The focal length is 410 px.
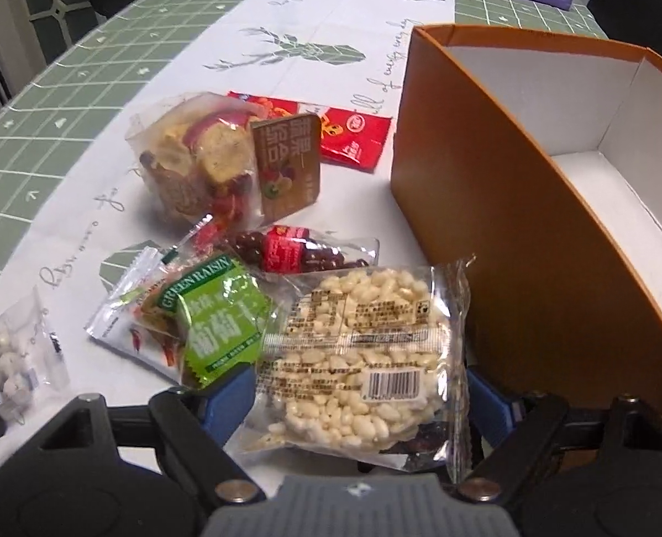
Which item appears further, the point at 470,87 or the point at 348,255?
the point at 348,255

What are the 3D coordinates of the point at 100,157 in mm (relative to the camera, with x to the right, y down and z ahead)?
(-191, -91, 295)

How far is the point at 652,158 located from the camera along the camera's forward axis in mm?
249

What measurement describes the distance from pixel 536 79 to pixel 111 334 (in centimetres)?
29.6

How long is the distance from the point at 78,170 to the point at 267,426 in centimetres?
28.0

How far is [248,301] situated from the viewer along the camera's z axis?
0.18m

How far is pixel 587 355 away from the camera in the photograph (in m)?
0.12

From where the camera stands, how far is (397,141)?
0.24m

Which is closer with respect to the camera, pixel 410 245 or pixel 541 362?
pixel 541 362

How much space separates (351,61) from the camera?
37.4cm

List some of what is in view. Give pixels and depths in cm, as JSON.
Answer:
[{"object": "orange box", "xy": [521, 210], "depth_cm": 14.2}]

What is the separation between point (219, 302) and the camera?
0.581 feet

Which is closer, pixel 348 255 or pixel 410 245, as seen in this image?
pixel 348 255

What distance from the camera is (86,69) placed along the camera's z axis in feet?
1.29

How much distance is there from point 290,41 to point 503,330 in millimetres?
377

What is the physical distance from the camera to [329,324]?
0.13 meters

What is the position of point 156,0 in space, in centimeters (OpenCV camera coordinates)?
(-28.8, -42.8, 52.0)

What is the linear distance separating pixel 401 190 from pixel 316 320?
140 millimetres
